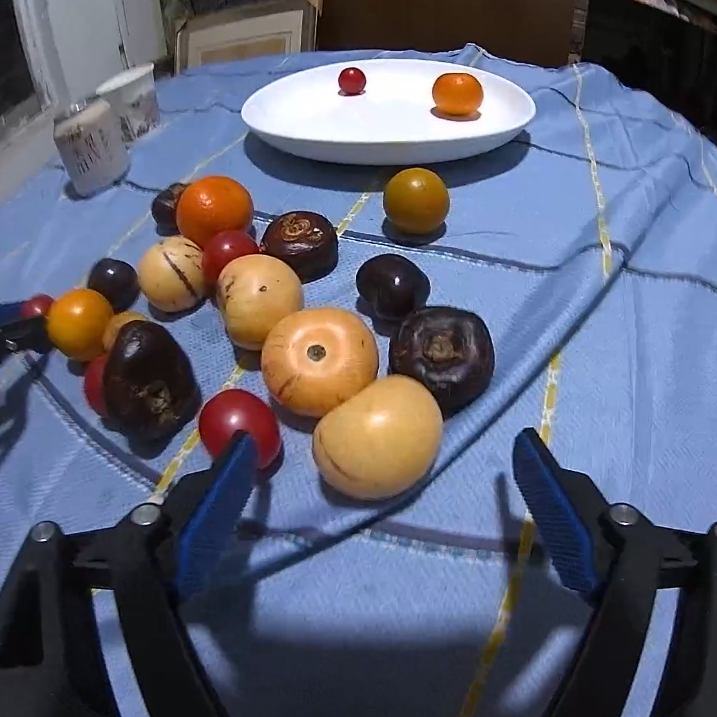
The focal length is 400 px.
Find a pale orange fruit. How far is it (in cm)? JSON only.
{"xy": [379, 434], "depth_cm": 11.0}
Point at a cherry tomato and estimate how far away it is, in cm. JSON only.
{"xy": [352, 80], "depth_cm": 35.3}
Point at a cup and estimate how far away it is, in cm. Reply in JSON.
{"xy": [129, 98], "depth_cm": 30.3}
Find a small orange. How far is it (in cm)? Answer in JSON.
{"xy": [457, 93], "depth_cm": 29.8}
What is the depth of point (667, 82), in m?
0.788
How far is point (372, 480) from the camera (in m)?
0.109
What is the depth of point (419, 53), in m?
0.519
